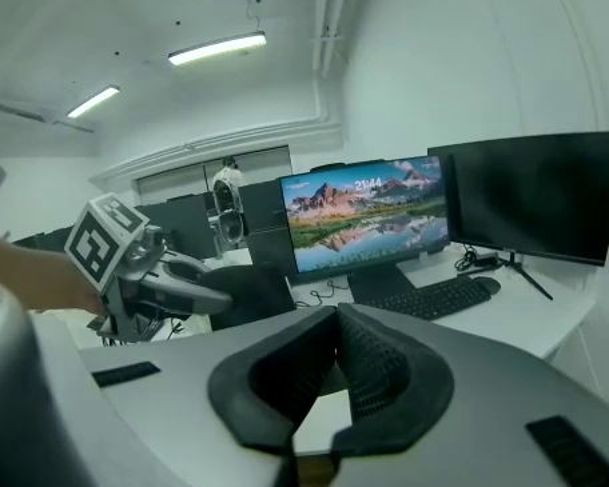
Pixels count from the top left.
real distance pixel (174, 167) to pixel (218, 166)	3.0 feet
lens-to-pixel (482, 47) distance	1.2 feet
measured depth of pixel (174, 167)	11.4 feet
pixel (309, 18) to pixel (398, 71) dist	6.2 feet
